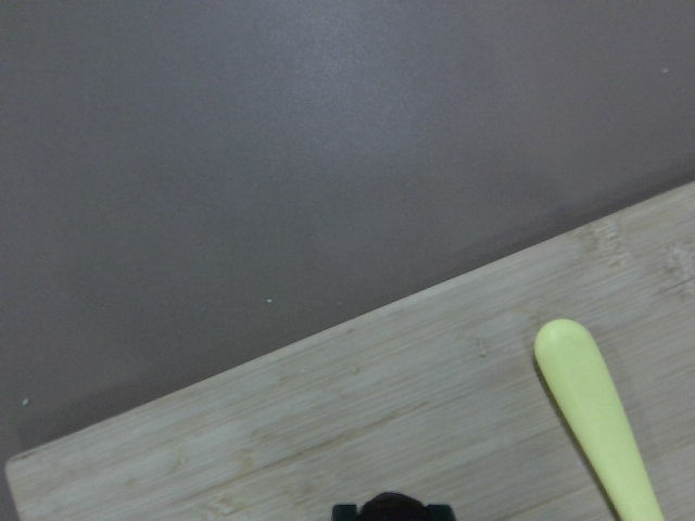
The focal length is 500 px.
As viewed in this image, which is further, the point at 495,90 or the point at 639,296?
the point at 495,90

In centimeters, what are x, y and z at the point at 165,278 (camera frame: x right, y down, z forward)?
(-7.9, 0.8, 21.7)

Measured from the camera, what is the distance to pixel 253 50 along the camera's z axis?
0.23 m

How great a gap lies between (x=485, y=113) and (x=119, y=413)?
0.662 ft

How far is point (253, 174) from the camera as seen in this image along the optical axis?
0.22 m

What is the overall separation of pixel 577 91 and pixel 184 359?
0.20m

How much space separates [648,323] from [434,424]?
0.09 meters

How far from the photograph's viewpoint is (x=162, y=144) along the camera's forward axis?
225 mm

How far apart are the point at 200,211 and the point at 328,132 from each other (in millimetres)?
66

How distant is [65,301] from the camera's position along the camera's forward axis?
0.713ft

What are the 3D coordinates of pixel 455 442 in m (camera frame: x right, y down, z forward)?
(0.040, 0.068, 0.187)

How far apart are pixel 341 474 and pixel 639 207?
6.02 inches

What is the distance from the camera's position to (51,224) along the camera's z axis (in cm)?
22.2

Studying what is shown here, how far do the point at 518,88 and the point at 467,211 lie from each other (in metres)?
0.06

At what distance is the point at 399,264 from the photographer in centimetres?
21.2

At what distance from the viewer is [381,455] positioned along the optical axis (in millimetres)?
187

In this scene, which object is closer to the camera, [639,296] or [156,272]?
[639,296]

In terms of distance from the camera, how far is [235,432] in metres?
0.19

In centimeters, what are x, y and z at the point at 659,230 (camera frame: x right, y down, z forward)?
(11.9, -1.1, 19.3)

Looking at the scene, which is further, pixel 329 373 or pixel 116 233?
pixel 116 233

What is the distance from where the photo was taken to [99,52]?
0.763 ft
